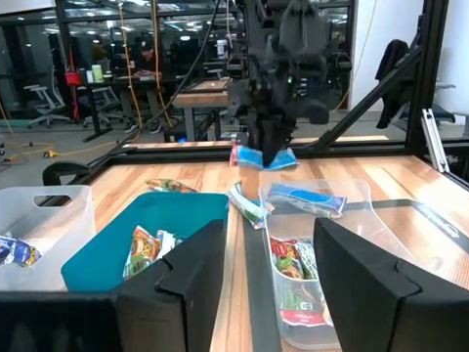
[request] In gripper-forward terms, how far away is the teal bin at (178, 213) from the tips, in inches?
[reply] 11.9 inches from the fingertips.
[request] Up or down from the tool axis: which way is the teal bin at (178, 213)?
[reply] It's down.
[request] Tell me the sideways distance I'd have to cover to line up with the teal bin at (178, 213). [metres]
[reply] Close to 0.101 metres left.
